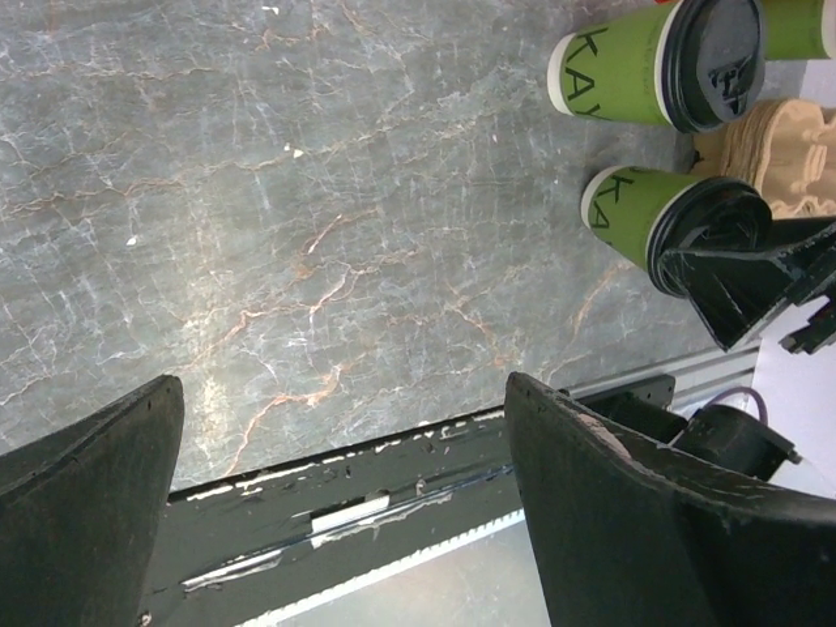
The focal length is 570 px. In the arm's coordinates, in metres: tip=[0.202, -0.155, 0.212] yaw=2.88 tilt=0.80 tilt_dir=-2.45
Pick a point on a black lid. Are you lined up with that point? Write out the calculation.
Black lid: at (715, 64)
Spot straight below the gripper: (159, 269)
Gap right in the image ~ 0.314 m
Gap up in the image ~ 0.114 m
Image right, in the arm's axes = (cos(yaw), sin(yaw)) = (cos(2.88), sin(2.88)) = (-0.966, 0.259)
Image up, in the arm's axes = (-sin(yaw), cos(yaw)) = (-0.259, -0.966)
Move = gap right * image right + gap up * image up = 0.314 * (-0.966, 0.259) + 0.114 * (-0.259, -0.966) = (-0.333, -0.029) m
Goal = tip + move = (0.202, -0.155) + (-0.333, -0.029) = (-0.131, -0.184) m
Length of the move = sqrt((-0.333)**2 + (-0.029)**2) = 0.334 m
Lined up (within 0.02 m)? 0.334 >= 0.02, so no
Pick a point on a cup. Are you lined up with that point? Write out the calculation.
Cup: at (660, 65)
Spot straight below the gripper: (159, 269)
Gap right in the image ~ 0.284 m
Gap up in the image ~ 0.113 m
Image right, in the arm's axes = (cos(yaw), sin(yaw)) = (cos(2.88), sin(2.88)) = (-0.966, 0.259)
Image up, in the arm's axes = (-sin(yaw), cos(yaw)) = (-0.259, -0.966)
Move = gap right * image right + gap up * image up = 0.284 * (-0.966, 0.259) + 0.113 * (-0.259, -0.966) = (-0.304, -0.036) m
Goal = tip + move = (0.202, -0.155) + (-0.304, -0.036) = (-0.102, -0.191) m
Length of the move = sqrt((-0.304)**2 + (-0.036)**2) = 0.306 m
Lined up (within 0.02 m)? 0.306 >= 0.02, so no
